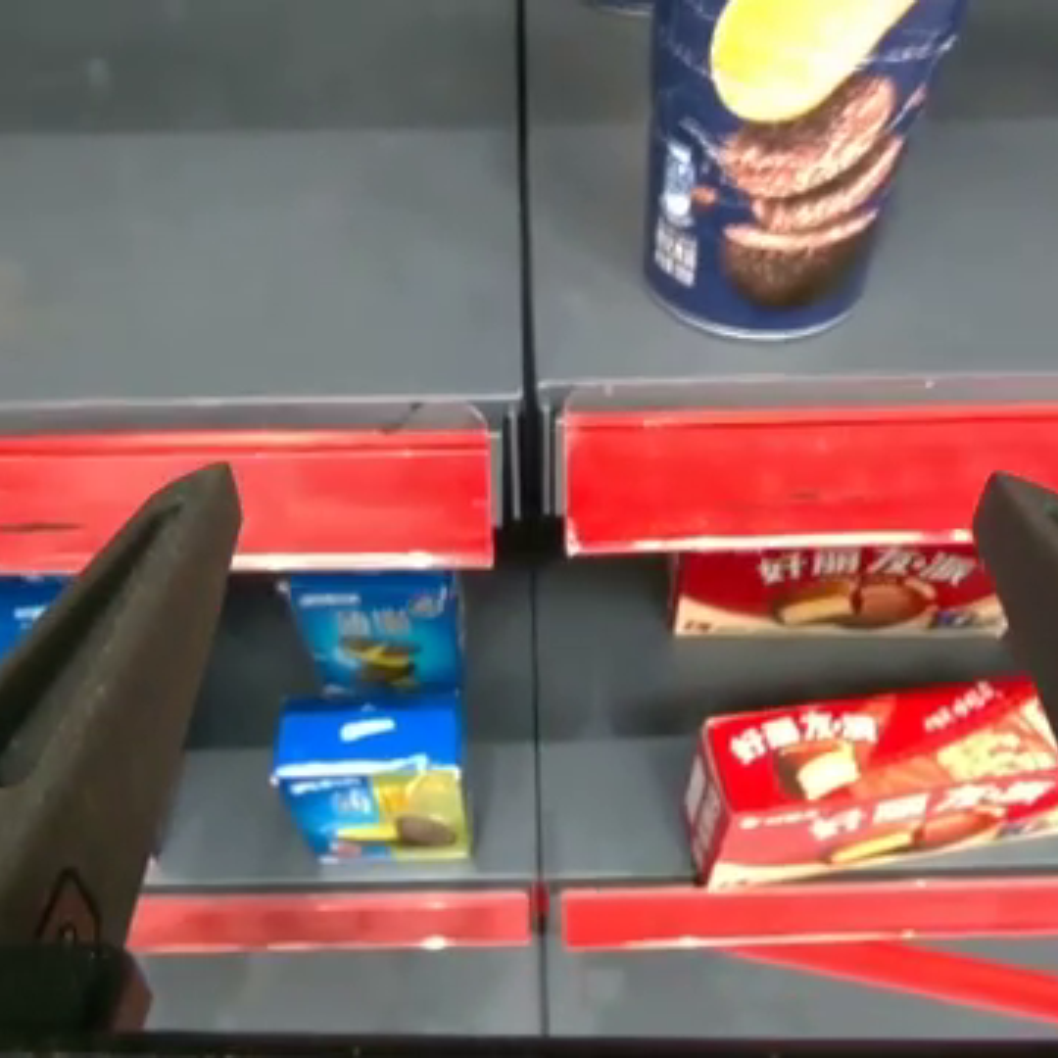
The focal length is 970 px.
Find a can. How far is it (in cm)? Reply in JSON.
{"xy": [794, 77], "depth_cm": 22.3}
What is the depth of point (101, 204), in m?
0.325
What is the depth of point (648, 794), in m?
0.635
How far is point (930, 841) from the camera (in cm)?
58.2
